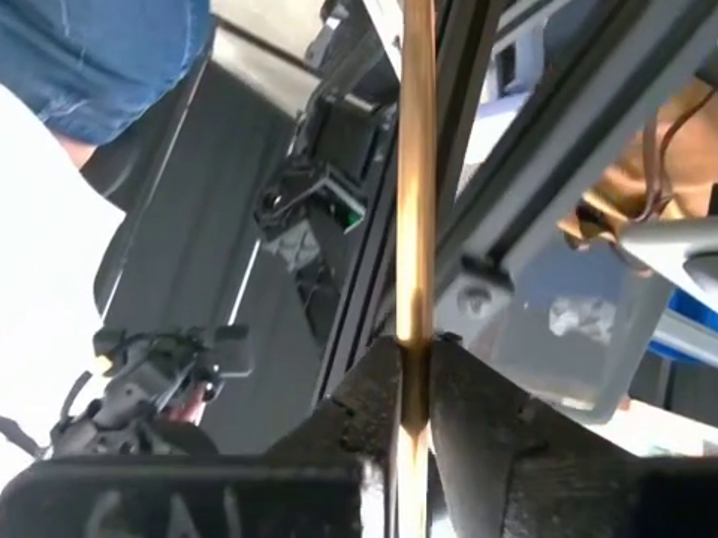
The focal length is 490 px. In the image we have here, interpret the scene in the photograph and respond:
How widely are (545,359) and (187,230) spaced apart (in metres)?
2.170

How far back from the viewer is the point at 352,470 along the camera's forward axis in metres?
0.034

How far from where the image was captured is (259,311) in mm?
2667

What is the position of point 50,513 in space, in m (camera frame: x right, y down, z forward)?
(-0.023, 0.018, 0.035)

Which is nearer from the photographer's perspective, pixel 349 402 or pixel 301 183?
pixel 349 402

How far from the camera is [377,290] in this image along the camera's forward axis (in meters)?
0.172

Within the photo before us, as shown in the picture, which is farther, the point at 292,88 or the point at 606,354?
the point at 292,88

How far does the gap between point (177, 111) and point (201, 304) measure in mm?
1041

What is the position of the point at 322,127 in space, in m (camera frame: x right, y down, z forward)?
(-0.035, -0.134, 0.458)

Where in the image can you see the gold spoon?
[415,178]

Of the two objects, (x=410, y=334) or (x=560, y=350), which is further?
(x=560, y=350)

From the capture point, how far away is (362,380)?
79 millimetres

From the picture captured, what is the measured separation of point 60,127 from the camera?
61.9cm

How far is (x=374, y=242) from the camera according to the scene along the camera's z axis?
7.13 inches

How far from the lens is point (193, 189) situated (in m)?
2.600

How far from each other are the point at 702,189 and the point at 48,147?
3.173 feet

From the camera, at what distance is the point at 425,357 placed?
0.097 metres

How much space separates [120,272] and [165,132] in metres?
0.778
